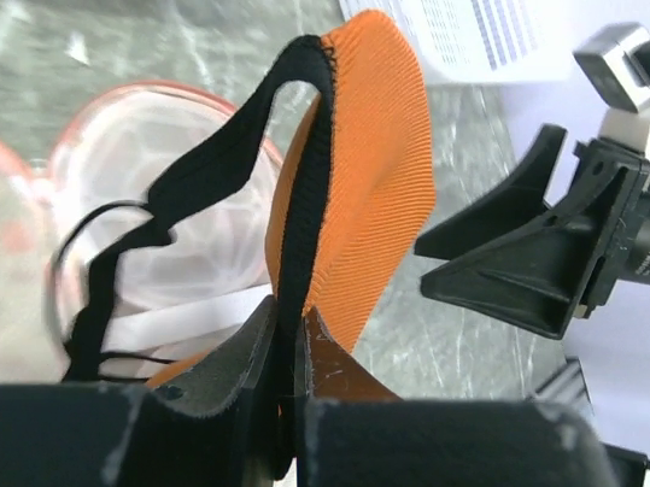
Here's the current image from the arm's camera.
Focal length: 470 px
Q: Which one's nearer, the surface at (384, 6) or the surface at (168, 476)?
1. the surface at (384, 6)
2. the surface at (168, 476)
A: 2. the surface at (168, 476)
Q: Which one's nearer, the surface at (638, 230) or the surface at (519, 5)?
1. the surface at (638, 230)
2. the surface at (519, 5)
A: 1. the surface at (638, 230)
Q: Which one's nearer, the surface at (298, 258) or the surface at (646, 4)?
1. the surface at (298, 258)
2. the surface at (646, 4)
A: 1. the surface at (298, 258)
